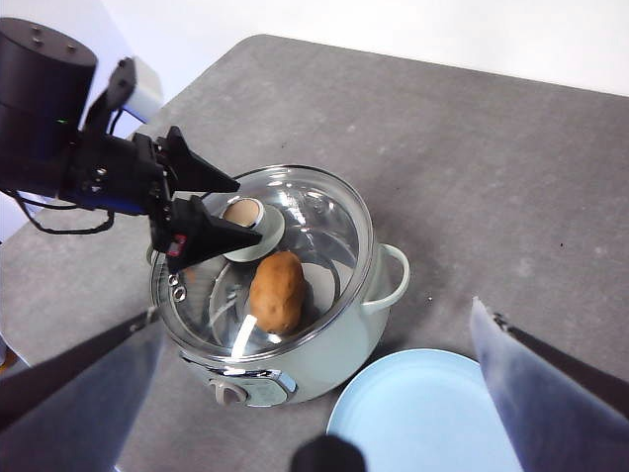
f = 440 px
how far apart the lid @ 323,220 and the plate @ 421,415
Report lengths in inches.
9.3 inches
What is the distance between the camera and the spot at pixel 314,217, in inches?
21.1 inches
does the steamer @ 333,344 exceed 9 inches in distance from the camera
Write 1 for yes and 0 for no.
1
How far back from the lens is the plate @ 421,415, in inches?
17.9 inches
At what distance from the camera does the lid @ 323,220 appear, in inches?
20.8 inches
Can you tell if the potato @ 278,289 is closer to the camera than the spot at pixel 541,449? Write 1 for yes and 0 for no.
0
